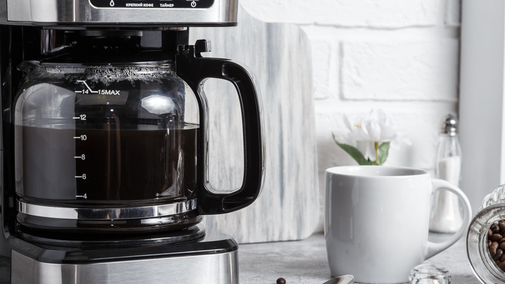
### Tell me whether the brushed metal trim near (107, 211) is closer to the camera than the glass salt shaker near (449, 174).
yes

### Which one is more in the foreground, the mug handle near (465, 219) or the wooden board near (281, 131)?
That would be the mug handle.

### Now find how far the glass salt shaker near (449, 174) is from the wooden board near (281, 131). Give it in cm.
Close to 18.3 centimetres.

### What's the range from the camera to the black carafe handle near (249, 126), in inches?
Its depth is about 30.5 inches.

